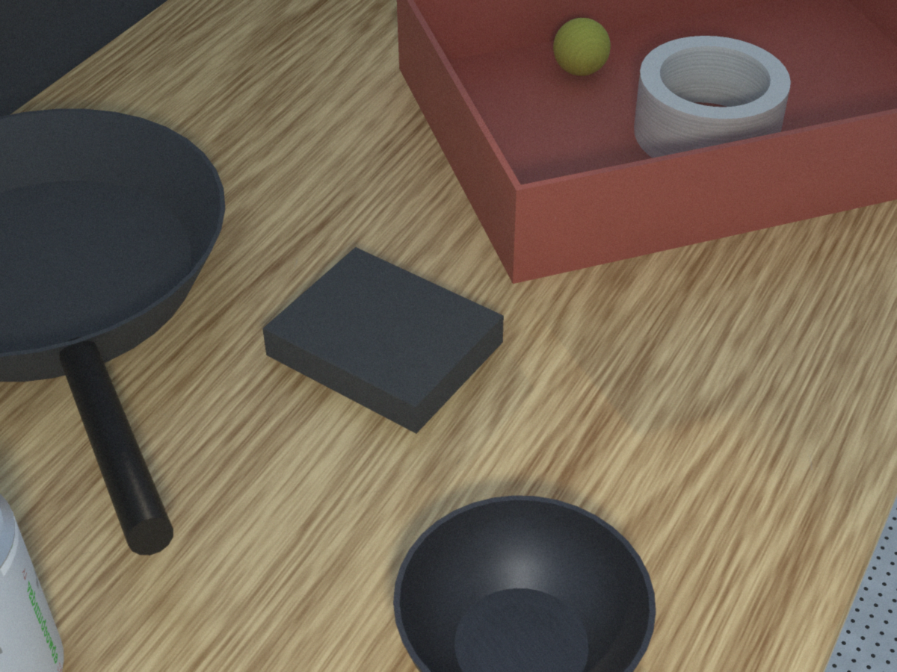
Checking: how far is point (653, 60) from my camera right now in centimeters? 93.2
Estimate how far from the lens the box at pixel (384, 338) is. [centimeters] 77.3
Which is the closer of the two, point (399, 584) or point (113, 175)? point (399, 584)
